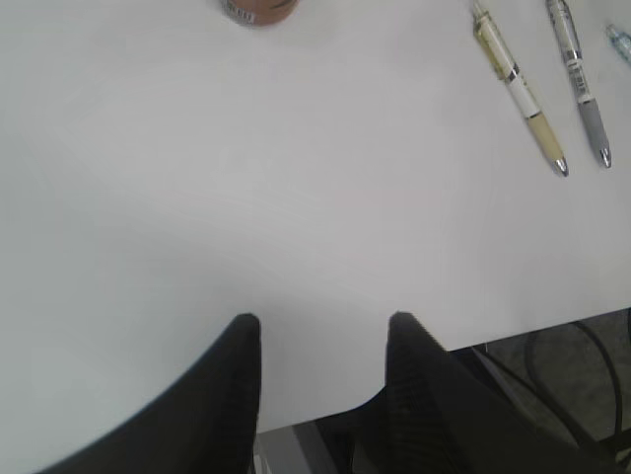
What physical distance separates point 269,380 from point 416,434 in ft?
0.78

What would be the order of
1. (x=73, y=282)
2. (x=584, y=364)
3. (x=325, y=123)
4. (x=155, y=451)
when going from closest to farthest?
(x=155, y=451) < (x=73, y=282) < (x=325, y=123) < (x=584, y=364)

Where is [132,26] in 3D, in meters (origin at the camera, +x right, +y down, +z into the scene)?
(-0.110, -0.118, 0.295)

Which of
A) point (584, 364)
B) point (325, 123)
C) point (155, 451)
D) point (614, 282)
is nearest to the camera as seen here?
point (155, 451)

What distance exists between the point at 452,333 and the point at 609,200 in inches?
6.27

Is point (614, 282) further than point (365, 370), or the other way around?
point (614, 282)

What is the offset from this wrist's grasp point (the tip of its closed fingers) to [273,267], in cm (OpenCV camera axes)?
(-3.0, -0.2, 19.6)

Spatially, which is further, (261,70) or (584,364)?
(584,364)

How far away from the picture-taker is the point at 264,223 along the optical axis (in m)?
0.31

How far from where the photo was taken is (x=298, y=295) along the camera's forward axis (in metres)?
0.32

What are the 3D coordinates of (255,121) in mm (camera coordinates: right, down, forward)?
(-39, -64, 312)

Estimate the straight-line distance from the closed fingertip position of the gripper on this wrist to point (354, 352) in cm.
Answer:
21.8

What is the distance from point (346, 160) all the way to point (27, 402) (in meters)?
0.24

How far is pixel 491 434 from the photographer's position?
0.07 meters

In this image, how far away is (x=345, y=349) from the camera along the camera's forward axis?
32.8cm

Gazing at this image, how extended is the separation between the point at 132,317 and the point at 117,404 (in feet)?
0.17

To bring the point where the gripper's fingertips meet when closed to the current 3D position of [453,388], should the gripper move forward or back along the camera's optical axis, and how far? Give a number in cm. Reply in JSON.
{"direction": "back", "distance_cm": 3.8}

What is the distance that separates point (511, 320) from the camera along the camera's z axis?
0.35 meters

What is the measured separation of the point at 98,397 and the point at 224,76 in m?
0.21

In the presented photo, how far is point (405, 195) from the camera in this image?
335 mm

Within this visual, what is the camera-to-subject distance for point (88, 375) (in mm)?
293

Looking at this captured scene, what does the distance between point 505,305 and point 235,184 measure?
0.694 ft

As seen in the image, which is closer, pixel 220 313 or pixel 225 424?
pixel 225 424

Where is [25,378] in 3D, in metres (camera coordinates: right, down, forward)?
(-0.170, 0.091, 0.286)

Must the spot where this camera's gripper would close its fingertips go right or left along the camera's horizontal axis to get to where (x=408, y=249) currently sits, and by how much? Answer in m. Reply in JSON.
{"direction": "right", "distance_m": 0.062}

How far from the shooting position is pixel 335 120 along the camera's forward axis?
323mm

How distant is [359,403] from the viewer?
331 mm
